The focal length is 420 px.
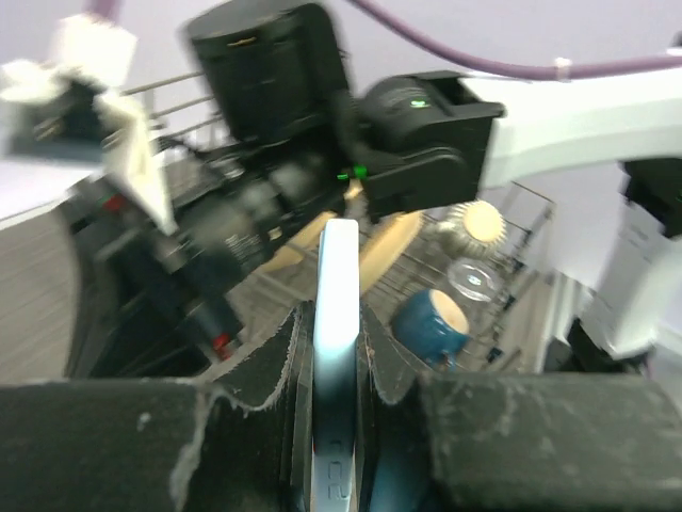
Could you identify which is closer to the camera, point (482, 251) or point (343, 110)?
point (343, 110)

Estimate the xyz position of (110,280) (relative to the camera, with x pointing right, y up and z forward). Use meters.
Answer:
(-0.097, -0.009, 0.173)

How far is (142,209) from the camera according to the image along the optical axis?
0.179 meters

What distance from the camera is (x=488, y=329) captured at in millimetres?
550

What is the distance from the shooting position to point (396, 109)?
0.233 meters

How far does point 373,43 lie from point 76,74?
747 mm

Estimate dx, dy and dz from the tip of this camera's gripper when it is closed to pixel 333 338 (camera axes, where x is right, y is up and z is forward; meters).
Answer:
(0.001, -0.002, -0.044)

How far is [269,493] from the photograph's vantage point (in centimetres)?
6.1

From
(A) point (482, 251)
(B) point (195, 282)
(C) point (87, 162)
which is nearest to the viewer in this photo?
(C) point (87, 162)

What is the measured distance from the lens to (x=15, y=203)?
585 mm

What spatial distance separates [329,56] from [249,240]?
98 mm

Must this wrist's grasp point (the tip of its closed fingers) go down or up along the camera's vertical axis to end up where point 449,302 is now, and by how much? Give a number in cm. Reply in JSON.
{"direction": "down", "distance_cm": 3.4}

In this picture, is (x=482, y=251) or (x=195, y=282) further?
(x=482, y=251)

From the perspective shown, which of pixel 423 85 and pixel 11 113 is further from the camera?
pixel 423 85

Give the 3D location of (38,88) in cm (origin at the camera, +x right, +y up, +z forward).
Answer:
(-9.7, 5.5, 13.3)

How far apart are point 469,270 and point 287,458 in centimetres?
50.4

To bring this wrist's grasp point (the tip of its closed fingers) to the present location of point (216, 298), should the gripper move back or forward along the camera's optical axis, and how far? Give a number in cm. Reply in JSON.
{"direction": "forward", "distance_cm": 5.8}

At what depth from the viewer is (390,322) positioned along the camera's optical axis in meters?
0.500

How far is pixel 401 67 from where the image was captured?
2.562 feet

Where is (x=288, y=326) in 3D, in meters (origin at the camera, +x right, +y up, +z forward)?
(-0.015, -0.019, 0.116)

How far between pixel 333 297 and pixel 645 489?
3.47 inches

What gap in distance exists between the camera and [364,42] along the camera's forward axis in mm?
789

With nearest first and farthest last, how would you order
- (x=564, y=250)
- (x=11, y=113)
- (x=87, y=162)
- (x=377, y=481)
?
(x=377, y=481), (x=11, y=113), (x=87, y=162), (x=564, y=250)

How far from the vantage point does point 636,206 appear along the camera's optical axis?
14.83 inches

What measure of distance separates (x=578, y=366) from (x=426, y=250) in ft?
0.902

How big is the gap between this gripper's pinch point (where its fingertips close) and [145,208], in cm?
9.3

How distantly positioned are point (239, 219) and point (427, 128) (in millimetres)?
108
